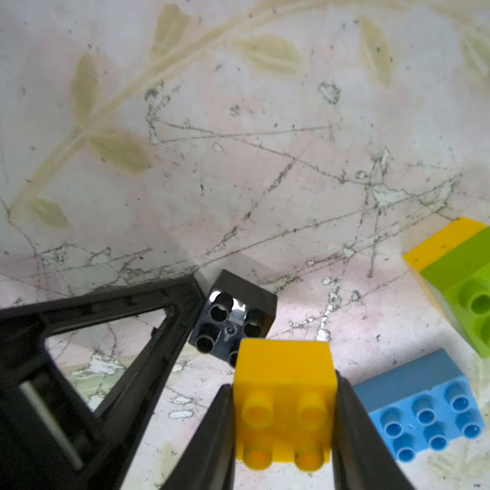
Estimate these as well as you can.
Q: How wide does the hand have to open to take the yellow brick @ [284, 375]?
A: That'd be about 3.0 centimeters.
